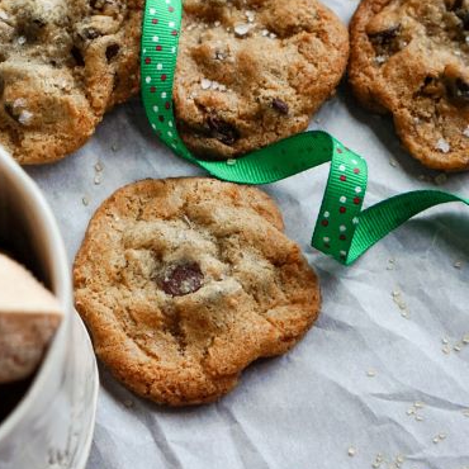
what is distance of the chocolate chip at (180, 279) to the camera
In centimeters, please. A rough figure will do. Just the number.
44
The spot at (209, 233) from the cookie at (190, 285), distance? In centimeters, please. A rough figure will do. Just the number.
2
how far away is the cookie at (190, 285) from the camera in this shot
In centimeters, please. A rough figure will do. Just the number.
43
Between the chocolate chip at (180, 279) and the spot at (134, 427), what's the distance? In centimeters, please. A rough figure will do. Just the number.
5
How far from the camera would you say the spot at (366, 94) is? In centimeters, please. A rough figure will do. Just the number.
47
What depth does the camera see the spot at (209, 233) at? In centimeters, please. A rough figure will do. Just the number.
45
Quick check: how far is the spot at (366, 94) from the spot at (216, 325)? In centimeters, please. A rough figure will do. Just the number.
10
